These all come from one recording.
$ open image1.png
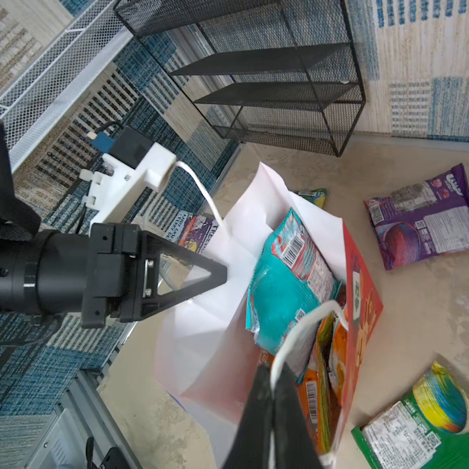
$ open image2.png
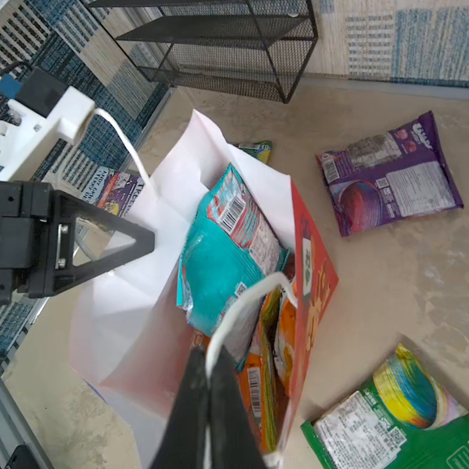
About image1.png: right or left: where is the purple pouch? right
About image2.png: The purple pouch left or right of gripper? right
